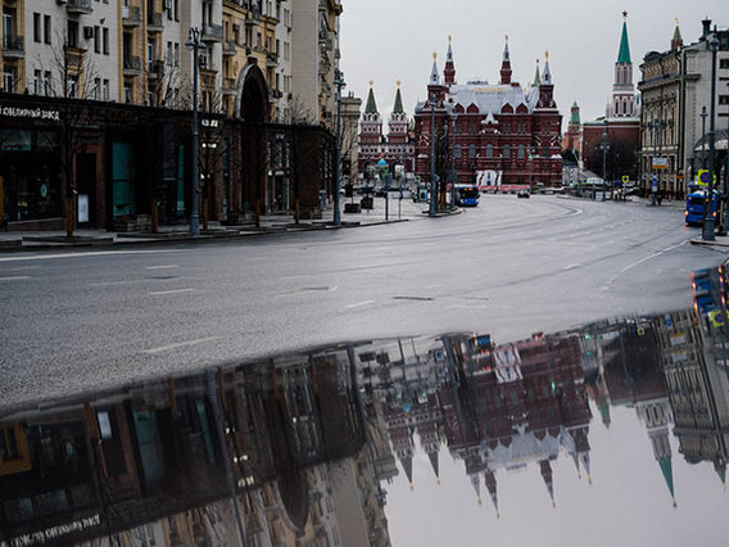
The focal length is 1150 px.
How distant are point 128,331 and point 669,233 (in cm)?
4770

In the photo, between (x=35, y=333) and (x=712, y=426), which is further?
(x=35, y=333)

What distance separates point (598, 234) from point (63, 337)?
139ft

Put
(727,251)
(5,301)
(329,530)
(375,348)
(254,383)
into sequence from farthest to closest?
(727,251) > (5,301) > (375,348) > (254,383) > (329,530)

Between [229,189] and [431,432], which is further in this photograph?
[229,189]

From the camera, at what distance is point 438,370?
13068 millimetres

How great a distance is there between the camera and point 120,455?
28.7 feet

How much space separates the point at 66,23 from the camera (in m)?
51.1

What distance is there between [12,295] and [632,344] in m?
11.1

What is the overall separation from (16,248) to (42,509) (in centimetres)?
3144

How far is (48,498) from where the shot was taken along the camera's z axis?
24.7ft

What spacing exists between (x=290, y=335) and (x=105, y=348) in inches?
107

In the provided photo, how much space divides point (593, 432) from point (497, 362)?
3.80 m

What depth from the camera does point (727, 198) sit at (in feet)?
256

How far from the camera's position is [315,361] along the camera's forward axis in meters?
13.6

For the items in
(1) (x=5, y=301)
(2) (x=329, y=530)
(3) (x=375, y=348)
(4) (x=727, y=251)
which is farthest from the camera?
(4) (x=727, y=251)

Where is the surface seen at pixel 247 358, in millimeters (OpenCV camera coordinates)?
(-1393, 1013, 13677)

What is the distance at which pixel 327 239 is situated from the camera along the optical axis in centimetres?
4714

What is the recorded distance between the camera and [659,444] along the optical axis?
30.5 ft

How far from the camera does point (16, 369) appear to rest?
41.9 ft

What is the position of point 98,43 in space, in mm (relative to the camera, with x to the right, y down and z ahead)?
(-12413, -10738, 53639)

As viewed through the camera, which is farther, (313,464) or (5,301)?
(5,301)

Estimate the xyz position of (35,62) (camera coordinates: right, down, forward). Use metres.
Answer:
(-13.85, -8.88, 48.37)
